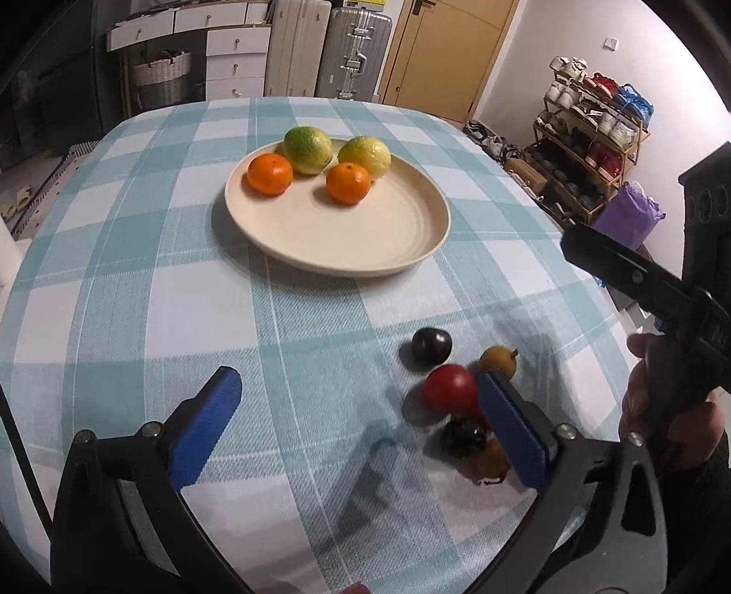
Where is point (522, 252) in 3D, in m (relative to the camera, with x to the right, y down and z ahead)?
(0.204, -0.056, 0.326)

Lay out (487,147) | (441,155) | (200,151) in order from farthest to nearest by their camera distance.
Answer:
1. (487,147)
2. (441,155)
3. (200,151)

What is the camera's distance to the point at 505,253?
0.313 metres

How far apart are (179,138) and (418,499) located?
1.677ft

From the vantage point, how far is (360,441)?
0.159m

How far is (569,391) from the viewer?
0.219 meters

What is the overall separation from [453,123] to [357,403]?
3.181m

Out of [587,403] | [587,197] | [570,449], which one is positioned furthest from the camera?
[587,197]

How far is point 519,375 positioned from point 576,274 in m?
0.243

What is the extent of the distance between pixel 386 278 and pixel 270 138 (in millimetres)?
285

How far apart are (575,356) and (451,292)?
17.1cm

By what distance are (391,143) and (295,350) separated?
14.99 inches

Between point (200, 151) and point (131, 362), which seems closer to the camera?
point (131, 362)

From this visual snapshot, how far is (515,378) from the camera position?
21.4 centimetres

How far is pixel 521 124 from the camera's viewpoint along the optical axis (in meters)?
2.052

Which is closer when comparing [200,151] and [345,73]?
[200,151]

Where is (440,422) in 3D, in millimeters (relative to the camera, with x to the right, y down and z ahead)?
(51, 86, 177)

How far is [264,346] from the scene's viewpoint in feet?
0.589

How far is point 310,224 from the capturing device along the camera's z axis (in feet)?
0.827

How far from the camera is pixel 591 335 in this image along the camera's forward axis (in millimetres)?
274

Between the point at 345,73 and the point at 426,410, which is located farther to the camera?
the point at 345,73

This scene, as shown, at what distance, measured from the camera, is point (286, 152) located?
272mm

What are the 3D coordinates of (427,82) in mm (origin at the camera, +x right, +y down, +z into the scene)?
(616, -2067, 2126)
